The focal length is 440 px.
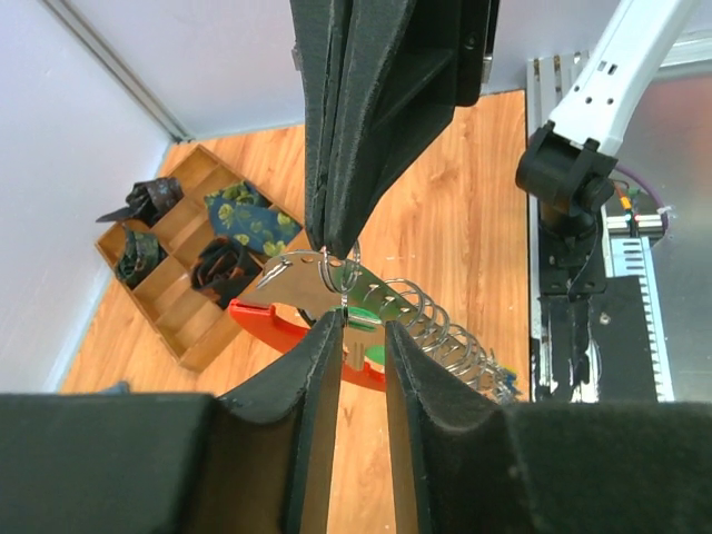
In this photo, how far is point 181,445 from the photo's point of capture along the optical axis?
0.04 meters

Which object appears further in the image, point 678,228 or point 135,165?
point 135,165

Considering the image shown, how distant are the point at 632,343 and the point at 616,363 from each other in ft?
0.09

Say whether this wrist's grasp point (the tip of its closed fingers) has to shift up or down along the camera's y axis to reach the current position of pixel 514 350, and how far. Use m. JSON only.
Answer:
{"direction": "down", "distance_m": 0.072}

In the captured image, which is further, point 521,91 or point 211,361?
point 521,91

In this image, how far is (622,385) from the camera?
0.44 m

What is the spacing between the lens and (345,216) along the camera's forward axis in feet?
0.41

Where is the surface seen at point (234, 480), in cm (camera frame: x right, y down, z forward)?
(-1.4, 2.3, 4.8)

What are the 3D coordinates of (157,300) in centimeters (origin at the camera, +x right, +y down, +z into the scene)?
(-33.2, 4.8, 69.9)

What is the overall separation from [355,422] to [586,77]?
1.422 ft

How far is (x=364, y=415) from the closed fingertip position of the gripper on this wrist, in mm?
392

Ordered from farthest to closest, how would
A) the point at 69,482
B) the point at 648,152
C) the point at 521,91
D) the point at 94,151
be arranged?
the point at 94,151
the point at 521,91
the point at 648,152
the point at 69,482

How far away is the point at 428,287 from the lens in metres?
0.56

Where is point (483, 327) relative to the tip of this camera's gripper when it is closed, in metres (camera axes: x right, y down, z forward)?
(0.143, 0.049, 0.365)

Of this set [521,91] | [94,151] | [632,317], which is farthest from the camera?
[94,151]

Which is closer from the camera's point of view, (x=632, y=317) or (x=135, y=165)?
(x=632, y=317)

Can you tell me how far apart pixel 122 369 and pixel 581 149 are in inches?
27.10

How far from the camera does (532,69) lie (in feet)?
2.25

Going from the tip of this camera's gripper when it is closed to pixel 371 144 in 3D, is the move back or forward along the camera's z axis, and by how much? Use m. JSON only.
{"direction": "back", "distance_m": 0.022}

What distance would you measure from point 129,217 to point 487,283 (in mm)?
586

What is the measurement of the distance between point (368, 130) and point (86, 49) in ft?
2.93

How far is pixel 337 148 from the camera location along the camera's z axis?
0.12 meters

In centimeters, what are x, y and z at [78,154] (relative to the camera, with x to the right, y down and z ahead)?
(-50.0, -20.6, 75.5)

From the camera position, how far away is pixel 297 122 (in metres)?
0.87

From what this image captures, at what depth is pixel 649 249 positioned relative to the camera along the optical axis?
0.49 meters

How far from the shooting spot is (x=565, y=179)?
0.42 metres

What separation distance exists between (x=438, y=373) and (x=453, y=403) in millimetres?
19
